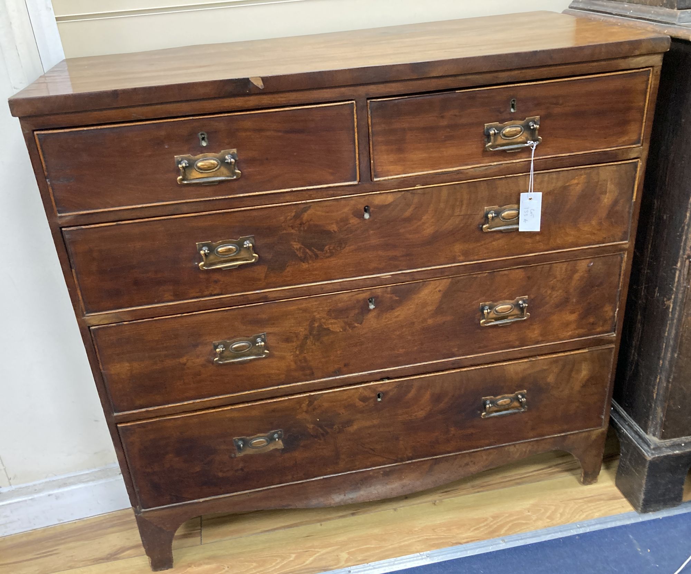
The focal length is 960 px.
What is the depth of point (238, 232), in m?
1.616
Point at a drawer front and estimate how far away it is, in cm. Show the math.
Location: (344, 236)
Edge pixels: (75, 273), (631, 198)
Size in pixels = √((631 - 75)² + (273 - 198)²) = 561 px
True size ≈ 96.6 cm
Depth = focal length · true size / size in pixels = 960 · 96.6 / 561 = 165.3 cm
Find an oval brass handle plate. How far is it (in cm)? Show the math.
Location: (208, 167)
Edge pixels: (178, 170), (237, 165)
Size in pixels = √((237 - 178)² + (170 - 165)²) = 59 px
True size ≈ 9.6 cm
Depth = focal length · true size / size in pixels = 960 · 9.6 / 59 = 156.2 cm
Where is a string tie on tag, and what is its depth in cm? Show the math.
Location: (531, 169)
Edge pixels: (530, 198), (532, 142)
Size in pixels = √((532 - 530)² + (198 - 142)²) = 56 px
True size ≈ 9.9 cm
Depth = focal length · true size / size in pixels = 960 · 9.9 / 56 = 169.7 cm
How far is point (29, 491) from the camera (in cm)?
202.4
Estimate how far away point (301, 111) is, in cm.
155.0
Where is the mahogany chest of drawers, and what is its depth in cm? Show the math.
Location: (344, 254)
Edge pixels: (78, 312), (639, 187)
Size in pixels = √((639 - 78)² + (312 - 187)²) = 575 px
True size ≈ 100.5 cm
Depth = focal length · true size / size in pixels = 960 · 100.5 / 575 = 167.8 cm
